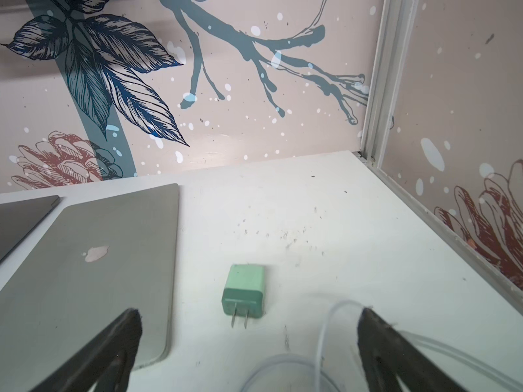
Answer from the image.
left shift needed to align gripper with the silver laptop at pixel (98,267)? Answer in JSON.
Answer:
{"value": true}
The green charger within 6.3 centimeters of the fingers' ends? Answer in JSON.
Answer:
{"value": false}
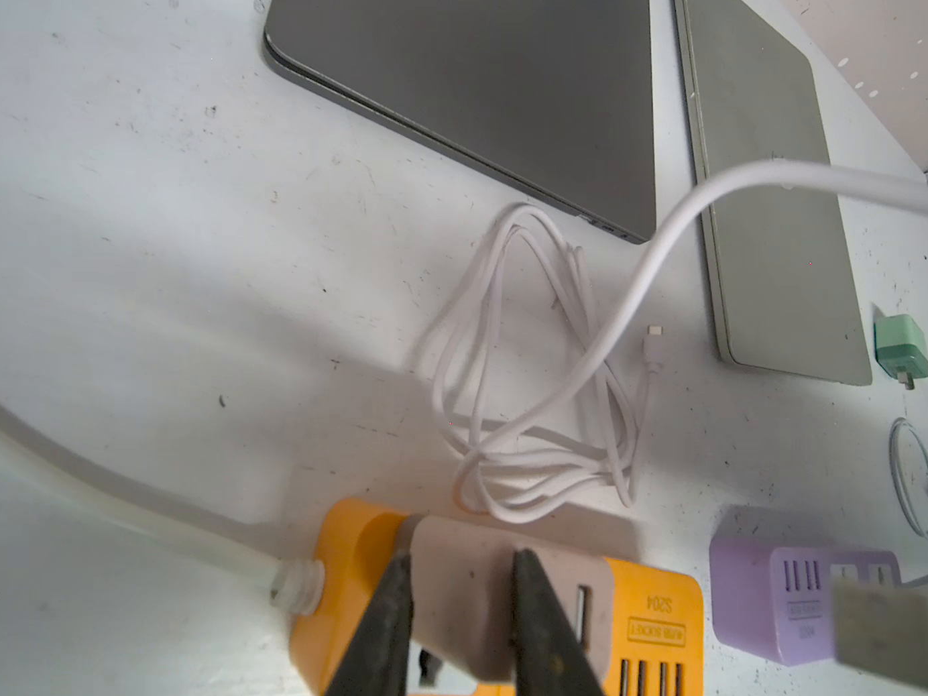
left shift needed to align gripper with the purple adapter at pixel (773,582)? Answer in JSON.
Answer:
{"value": false}
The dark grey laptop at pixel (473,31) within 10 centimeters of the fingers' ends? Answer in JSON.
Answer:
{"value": false}
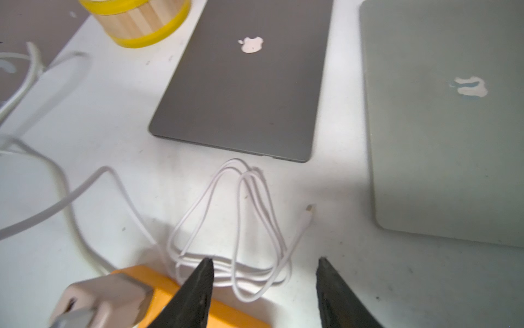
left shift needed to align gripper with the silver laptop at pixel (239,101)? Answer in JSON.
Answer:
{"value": true}
